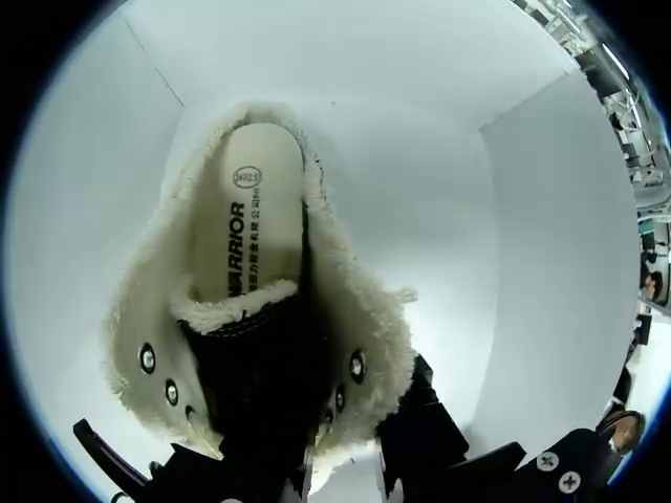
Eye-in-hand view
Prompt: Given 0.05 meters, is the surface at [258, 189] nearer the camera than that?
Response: No

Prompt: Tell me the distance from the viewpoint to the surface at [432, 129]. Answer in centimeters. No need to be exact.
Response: 16 centimeters

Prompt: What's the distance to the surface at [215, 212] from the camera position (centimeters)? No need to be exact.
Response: 10 centimeters

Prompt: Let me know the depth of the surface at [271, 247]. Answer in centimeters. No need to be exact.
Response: 10 centimeters

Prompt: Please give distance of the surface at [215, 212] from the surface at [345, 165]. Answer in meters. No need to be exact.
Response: 0.09 meters

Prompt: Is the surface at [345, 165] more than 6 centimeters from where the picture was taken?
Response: Yes

